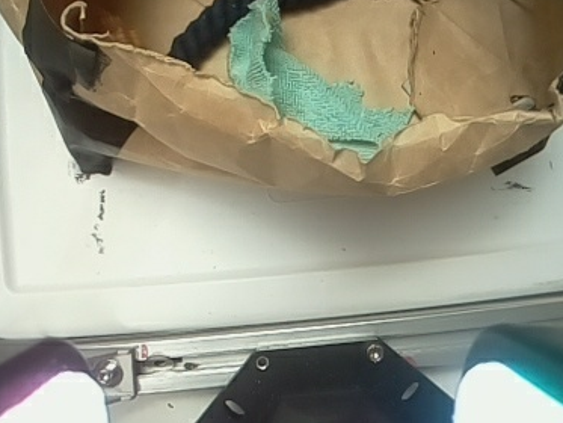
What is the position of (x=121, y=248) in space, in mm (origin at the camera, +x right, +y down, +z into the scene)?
(-92, 21, 283)

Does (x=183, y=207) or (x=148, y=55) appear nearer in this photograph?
(x=148, y=55)

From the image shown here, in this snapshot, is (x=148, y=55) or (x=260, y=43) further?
(x=260, y=43)

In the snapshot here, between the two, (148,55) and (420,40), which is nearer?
(148,55)

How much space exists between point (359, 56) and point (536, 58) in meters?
0.099

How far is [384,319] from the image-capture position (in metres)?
0.285

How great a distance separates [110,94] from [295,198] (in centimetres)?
13.7

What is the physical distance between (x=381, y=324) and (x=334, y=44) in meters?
0.164

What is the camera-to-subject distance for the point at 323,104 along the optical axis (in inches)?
10.70

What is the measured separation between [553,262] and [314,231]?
0.454ft

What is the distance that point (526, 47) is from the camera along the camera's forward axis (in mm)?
281

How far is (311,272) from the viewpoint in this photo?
284 millimetres

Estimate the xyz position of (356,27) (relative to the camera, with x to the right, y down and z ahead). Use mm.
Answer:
(45, -108, 291)

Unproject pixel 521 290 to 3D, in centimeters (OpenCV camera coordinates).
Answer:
(13.7, 4.5, 28.6)

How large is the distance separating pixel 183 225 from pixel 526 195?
0.198 meters

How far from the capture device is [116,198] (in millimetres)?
285

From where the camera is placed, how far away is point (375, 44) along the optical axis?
0.953ft

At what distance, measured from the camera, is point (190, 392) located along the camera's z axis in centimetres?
28.3

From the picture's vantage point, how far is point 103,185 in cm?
28.5

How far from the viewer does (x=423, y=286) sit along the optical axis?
285 millimetres

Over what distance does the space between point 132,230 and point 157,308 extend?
1.86 inches
